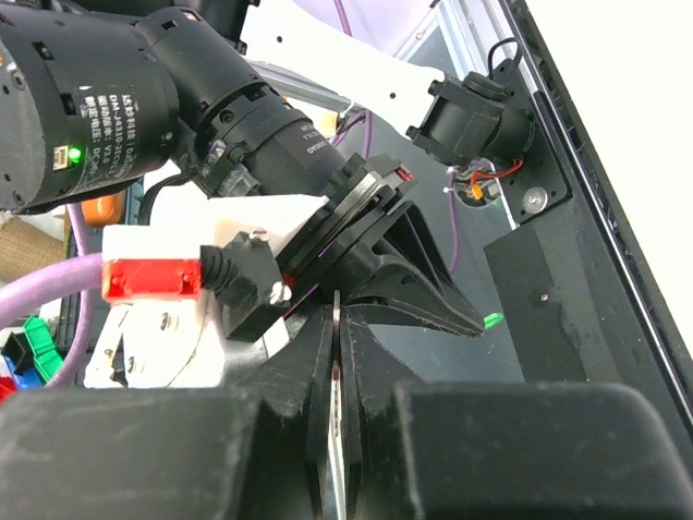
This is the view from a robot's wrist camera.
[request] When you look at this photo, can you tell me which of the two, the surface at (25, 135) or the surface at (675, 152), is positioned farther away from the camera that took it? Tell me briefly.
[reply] I'd go with the surface at (675, 152).
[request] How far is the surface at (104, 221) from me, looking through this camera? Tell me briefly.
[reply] It's roughly 85.6 inches from the lens.
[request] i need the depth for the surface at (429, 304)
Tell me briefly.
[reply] It's about 7.7 inches away.
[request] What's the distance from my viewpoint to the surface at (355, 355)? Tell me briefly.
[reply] It's roughly 3.7 inches from the lens.
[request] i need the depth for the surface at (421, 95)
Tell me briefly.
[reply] That's 16.1 inches.
